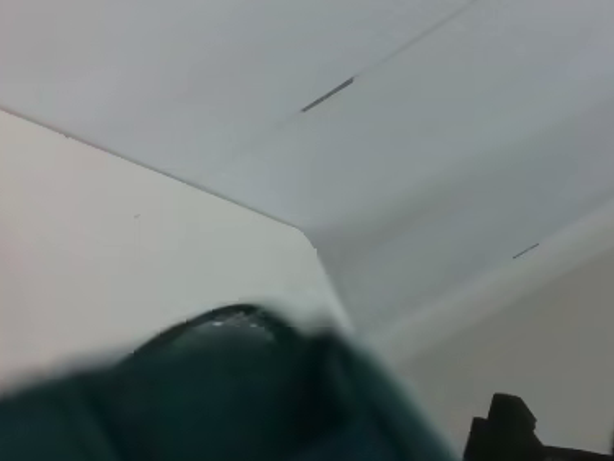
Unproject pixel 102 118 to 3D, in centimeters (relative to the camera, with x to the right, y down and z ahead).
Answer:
(-12.0, -6.6, 59.8)

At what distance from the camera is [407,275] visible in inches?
47.08

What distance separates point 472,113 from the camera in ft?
2.700

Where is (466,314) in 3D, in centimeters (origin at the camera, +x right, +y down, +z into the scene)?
(24.7, 13.1, 152.8)

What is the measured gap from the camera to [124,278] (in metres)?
0.570

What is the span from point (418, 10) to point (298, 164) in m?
0.187

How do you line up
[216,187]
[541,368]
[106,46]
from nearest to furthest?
[106,46], [216,187], [541,368]

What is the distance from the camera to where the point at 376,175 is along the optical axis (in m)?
0.867

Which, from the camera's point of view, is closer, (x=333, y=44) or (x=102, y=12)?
(x=102, y=12)

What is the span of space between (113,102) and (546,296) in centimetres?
111.3

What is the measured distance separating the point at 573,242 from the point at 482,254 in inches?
8.67

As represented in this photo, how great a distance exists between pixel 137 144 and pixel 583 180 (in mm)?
651

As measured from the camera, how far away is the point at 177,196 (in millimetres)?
705

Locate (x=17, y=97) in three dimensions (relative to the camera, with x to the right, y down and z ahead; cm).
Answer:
(-15.3, -7.1, 54.2)

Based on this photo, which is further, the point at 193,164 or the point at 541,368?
the point at 541,368

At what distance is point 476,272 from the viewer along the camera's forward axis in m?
1.324

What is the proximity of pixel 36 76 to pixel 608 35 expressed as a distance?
0.464 metres

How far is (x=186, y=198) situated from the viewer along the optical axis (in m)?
0.719

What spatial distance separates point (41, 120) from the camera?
1.878 ft

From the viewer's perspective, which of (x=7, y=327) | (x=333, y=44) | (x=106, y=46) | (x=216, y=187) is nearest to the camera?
(x=7, y=327)

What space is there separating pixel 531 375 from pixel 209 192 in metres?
0.955

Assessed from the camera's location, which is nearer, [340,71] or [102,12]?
[102,12]

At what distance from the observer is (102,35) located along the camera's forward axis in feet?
1.711
